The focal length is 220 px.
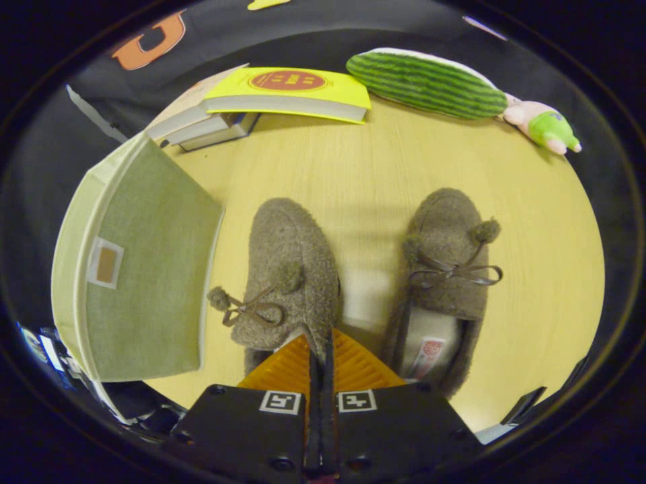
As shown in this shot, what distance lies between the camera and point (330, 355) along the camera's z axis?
0.107 m

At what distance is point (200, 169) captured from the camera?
35.2cm

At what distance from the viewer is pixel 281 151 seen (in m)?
0.325

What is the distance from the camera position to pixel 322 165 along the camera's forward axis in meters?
0.295

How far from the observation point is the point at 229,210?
0.963 ft

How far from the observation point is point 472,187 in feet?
0.791

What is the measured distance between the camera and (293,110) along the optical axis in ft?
0.950

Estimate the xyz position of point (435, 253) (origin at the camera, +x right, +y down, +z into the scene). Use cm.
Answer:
(8.2, 0.9, 14.6)

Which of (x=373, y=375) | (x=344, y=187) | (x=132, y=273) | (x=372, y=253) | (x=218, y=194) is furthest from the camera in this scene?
(x=218, y=194)

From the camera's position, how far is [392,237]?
234 millimetres

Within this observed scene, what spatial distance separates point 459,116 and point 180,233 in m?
0.485

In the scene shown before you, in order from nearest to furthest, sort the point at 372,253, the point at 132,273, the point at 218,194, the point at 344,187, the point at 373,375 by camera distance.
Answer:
the point at 373,375 → the point at 132,273 → the point at 372,253 → the point at 344,187 → the point at 218,194

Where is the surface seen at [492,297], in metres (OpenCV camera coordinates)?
(0.186, 0.067, 0.182)

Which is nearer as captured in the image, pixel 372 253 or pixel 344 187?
pixel 372 253

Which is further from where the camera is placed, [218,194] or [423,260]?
[218,194]

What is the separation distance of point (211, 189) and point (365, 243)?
264 millimetres

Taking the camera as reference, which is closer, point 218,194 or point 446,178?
point 446,178

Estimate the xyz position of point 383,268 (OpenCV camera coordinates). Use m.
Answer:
(0.063, 0.031, 0.222)

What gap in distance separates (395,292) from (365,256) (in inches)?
2.15

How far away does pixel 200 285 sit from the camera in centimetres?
24.3

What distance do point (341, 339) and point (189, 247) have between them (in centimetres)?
20.9

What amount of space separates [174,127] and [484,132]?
578 mm

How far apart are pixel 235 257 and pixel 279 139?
9.63 inches
